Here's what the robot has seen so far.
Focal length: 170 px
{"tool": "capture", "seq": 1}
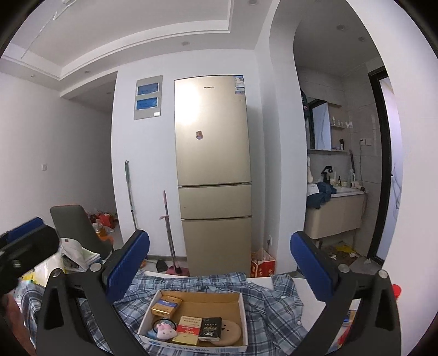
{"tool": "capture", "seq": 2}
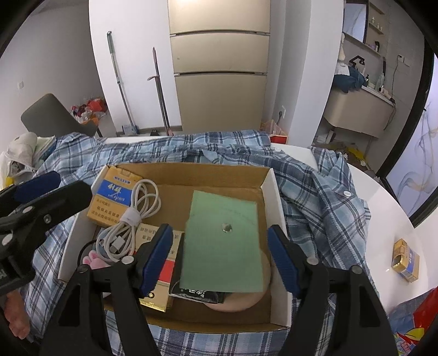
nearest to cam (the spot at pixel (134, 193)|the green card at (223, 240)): the green card at (223, 240)
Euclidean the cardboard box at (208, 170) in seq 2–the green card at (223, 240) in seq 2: 0.12 meters
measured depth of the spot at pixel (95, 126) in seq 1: 2.61 meters
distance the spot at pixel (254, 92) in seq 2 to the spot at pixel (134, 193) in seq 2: 0.91 meters
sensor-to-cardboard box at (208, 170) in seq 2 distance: 0.22 meters
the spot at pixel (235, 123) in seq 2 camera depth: 1.04 meters
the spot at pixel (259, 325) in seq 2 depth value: 0.12 meters
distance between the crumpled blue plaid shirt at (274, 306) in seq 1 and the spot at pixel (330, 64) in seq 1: 2.34 meters
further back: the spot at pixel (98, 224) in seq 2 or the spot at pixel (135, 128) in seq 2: the spot at pixel (135, 128) in seq 2
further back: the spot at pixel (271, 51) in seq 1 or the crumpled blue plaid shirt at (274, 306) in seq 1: the spot at pixel (271, 51) in seq 1
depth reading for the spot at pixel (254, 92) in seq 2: 0.86 meters
